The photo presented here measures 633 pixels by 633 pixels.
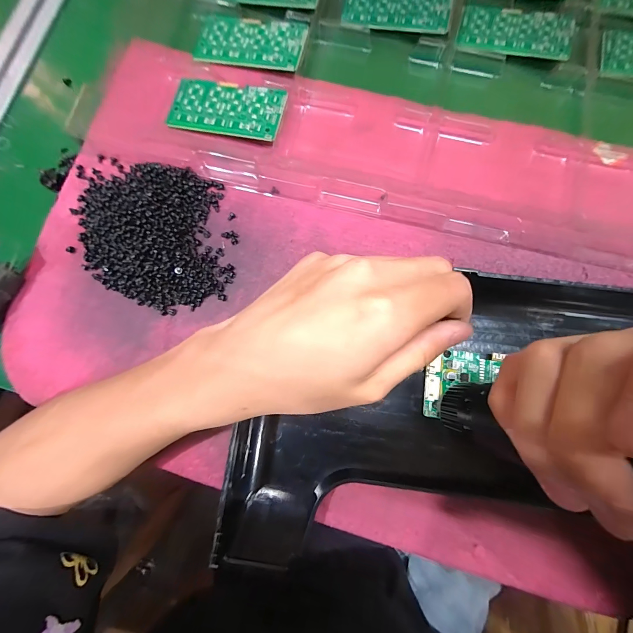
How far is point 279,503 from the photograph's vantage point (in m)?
0.208

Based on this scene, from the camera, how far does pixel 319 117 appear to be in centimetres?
26.0

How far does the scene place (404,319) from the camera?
0.420 feet

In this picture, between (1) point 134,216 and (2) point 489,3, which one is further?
(2) point 489,3

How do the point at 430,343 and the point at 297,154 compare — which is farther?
the point at 297,154

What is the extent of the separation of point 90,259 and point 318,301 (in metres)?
0.208

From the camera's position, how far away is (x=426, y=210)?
25.0 cm

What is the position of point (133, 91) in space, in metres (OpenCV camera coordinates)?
(-0.154, -0.190, 0.267)

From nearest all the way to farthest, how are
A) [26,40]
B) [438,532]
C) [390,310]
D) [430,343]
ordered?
[390,310], [430,343], [438,532], [26,40]

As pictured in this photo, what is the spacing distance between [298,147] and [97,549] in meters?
0.351

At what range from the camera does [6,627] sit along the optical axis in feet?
0.544

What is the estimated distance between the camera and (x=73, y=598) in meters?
0.197

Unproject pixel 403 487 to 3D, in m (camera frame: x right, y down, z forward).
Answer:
(0.058, 0.115, 0.213)

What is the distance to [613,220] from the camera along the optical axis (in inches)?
9.86

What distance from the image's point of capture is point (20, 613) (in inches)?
6.81

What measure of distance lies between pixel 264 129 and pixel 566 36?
0.273 metres

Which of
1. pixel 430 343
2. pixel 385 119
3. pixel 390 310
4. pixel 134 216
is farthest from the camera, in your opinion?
pixel 385 119

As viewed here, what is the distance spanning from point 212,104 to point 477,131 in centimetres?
22.0

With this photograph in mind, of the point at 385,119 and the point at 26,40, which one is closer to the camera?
the point at 385,119

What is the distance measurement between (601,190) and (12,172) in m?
0.489

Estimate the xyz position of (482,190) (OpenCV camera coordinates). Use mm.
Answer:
(133, -101, 255)

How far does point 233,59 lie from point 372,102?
126 millimetres

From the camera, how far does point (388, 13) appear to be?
283mm
